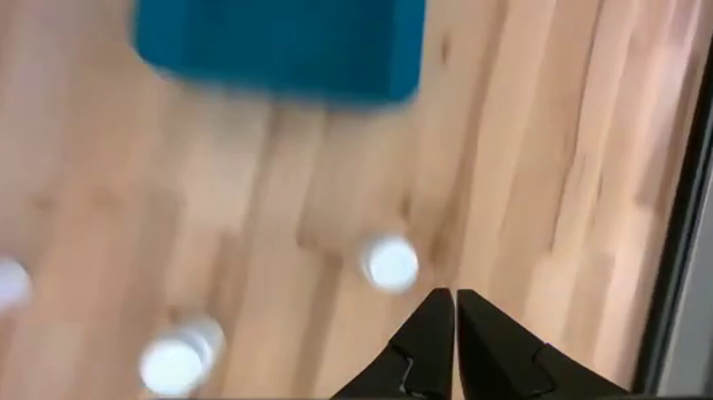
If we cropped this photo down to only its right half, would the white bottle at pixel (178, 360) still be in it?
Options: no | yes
no
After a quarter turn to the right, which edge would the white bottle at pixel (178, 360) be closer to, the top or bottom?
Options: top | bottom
top
